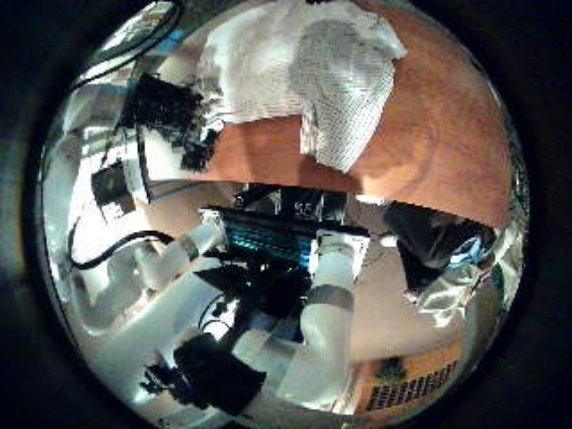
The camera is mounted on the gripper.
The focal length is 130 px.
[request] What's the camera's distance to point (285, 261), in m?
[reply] 0.424
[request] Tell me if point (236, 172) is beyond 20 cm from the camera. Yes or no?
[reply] Yes
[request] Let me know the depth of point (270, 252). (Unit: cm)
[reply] 43.5
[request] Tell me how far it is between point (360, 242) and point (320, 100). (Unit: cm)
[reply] 30.1
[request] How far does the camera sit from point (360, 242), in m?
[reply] 0.290
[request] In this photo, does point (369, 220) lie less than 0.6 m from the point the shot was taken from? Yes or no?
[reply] No
